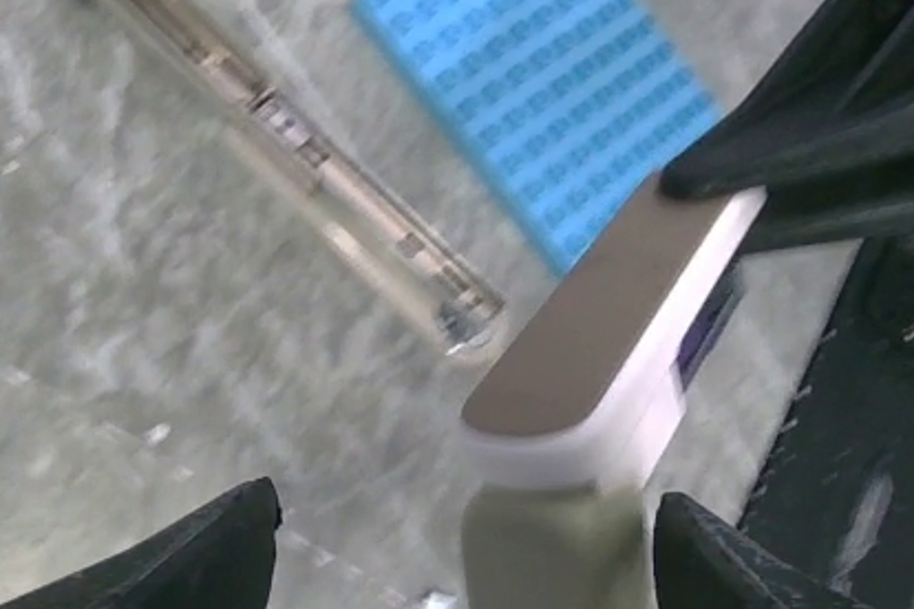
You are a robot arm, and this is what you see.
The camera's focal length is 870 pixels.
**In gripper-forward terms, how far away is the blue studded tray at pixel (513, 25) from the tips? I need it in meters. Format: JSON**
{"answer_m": 0.32}

